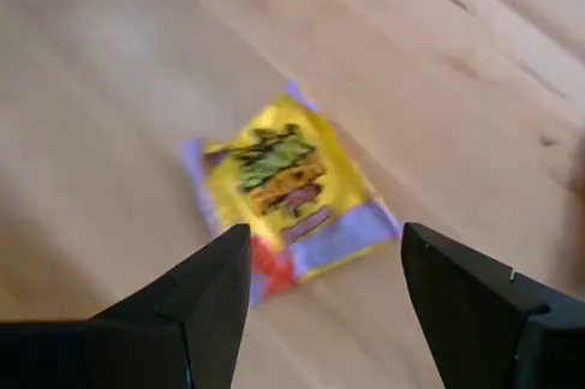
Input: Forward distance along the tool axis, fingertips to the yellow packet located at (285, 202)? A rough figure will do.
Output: 6 centimeters
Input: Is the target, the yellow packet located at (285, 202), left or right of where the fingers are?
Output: Left
